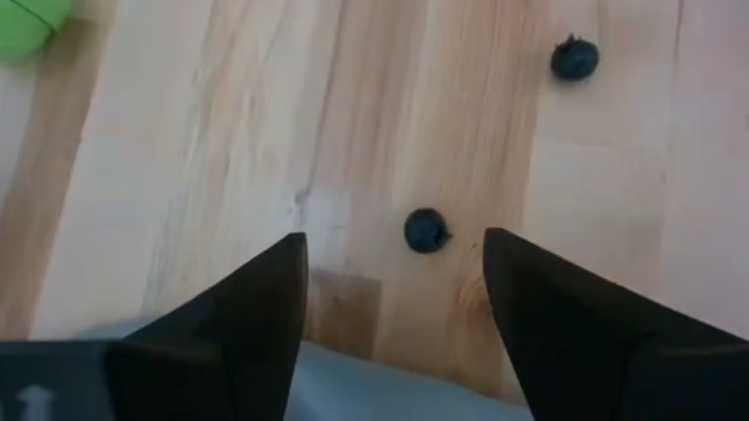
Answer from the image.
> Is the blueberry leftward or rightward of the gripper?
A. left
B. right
B
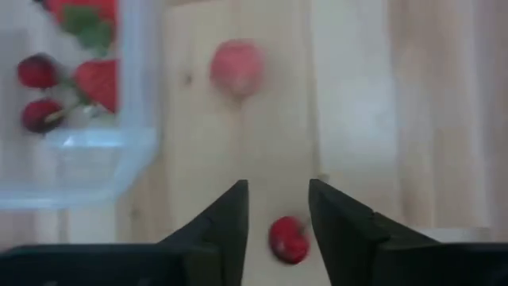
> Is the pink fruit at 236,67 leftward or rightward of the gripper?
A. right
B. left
B
